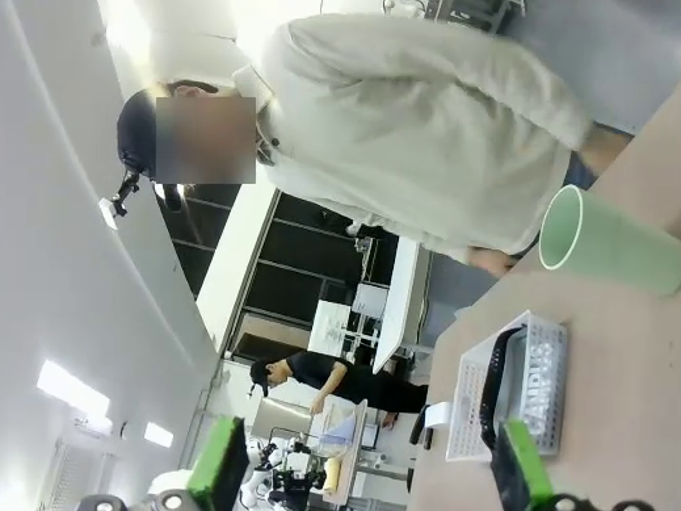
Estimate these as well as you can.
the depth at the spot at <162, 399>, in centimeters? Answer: 393.2 centimeters
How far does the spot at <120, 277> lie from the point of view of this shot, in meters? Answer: 2.848 meters
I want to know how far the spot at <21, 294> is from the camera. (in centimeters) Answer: 187.2 centimeters
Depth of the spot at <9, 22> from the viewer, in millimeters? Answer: 1378 millimeters
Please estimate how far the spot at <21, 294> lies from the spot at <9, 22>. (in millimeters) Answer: 1217 millimeters
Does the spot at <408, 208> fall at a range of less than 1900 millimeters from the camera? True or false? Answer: True
